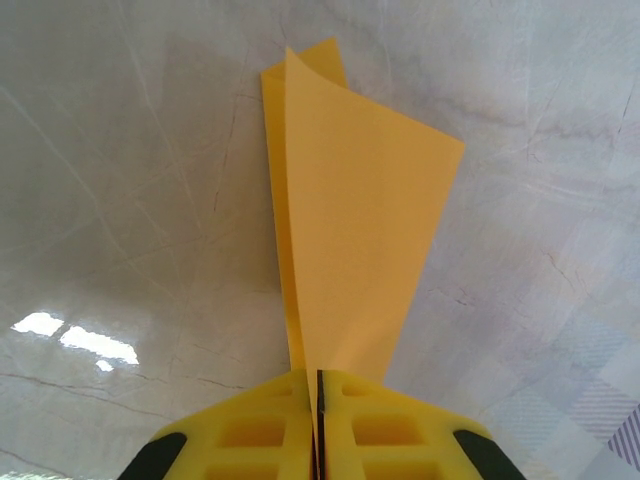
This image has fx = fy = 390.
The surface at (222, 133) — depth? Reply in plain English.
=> Seen from the camera, the surface at (222, 133) lies at a depth of 86 millimeters.
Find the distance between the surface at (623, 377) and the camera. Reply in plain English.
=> From the lens, the surface at (623, 377) is about 424 millimeters away.
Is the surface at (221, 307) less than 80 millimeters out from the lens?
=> no
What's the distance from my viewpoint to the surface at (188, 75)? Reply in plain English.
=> The camera sees the surface at (188, 75) at a depth of 78 millimeters.
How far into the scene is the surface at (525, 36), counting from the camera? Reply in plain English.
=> The depth of the surface at (525, 36) is 122 millimeters.
